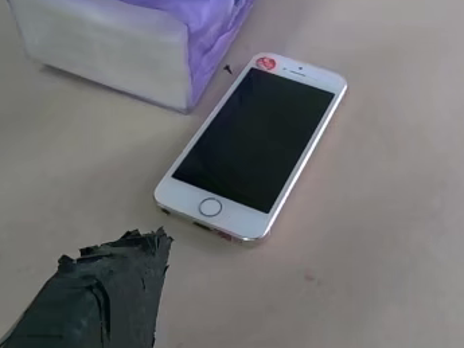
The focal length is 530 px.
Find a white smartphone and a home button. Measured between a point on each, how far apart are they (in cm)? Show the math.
White smartphone: pixel (232, 180), depth: about 24.2 cm
Home button: pixel (210, 207), depth: about 23.3 cm
Offset across the image: about 1.5 cm
Depth offset = 24.2 - 23.3 = 0.9 cm
Distance = sqrt(offset across the image^2 + depth offset^2) = sqrt(1.5^2 + 0.9^2) = 1.7 cm
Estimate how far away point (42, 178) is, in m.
0.245
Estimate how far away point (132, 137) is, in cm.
26.2
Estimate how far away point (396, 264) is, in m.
0.224
